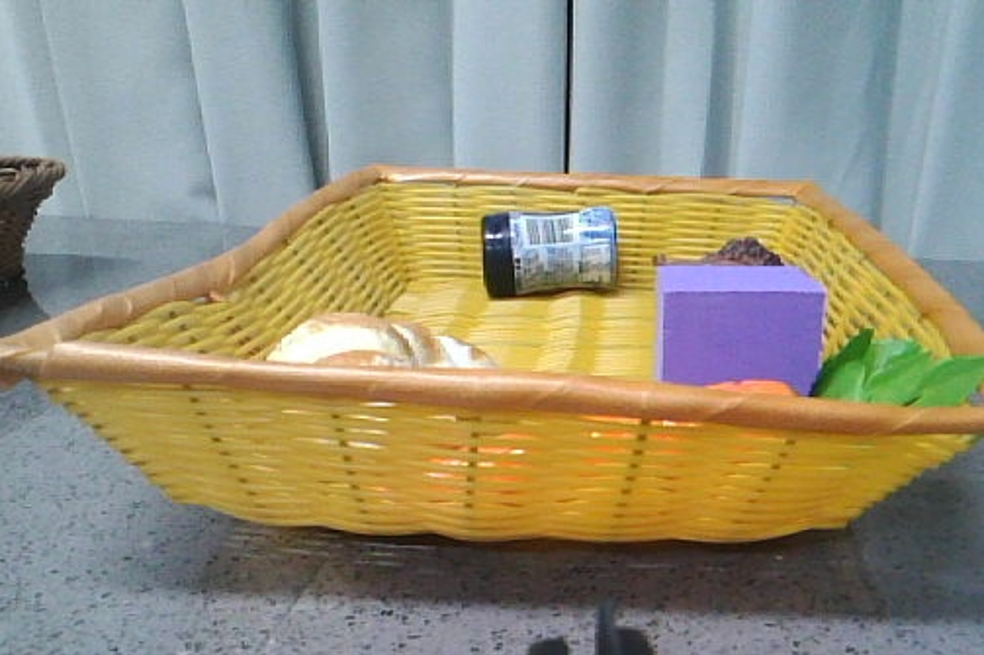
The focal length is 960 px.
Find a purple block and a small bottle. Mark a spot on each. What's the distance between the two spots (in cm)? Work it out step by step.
Purple block: pixel (732, 323), depth: about 35.7 cm
Small bottle: pixel (536, 253), depth: about 55.2 cm
Offset in the image plane: about 10.3 cm
Depth offset = 55.2 - 35.7 = 19.5 cm
Straight-line distance = sqrt(offset in the image plane^2 + depth offset^2) = sqrt(10.3^2 + 19.5^2) = 22.1 cm
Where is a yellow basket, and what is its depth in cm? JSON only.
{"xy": [560, 444], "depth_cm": 26.4}
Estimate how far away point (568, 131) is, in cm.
74.0
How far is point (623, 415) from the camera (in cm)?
25.3
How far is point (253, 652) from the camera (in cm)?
27.0
